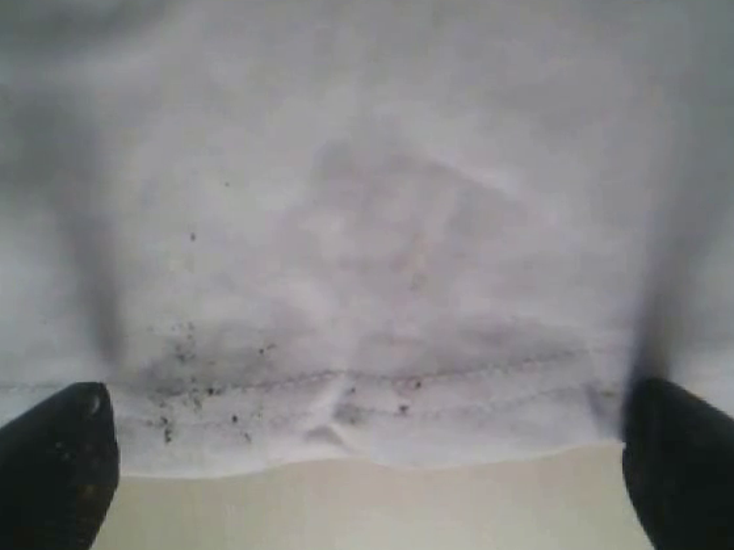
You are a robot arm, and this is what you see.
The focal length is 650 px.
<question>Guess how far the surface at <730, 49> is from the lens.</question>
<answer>~104 millimetres</answer>
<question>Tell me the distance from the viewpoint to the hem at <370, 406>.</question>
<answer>~130 millimetres</answer>
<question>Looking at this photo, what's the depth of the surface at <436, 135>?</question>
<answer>~111 millimetres</answer>
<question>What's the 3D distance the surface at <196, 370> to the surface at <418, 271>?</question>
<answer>~48 millimetres</answer>
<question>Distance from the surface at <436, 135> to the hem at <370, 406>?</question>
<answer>~55 millimetres</answer>
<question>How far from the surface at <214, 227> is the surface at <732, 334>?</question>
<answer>~98 millimetres</answer>
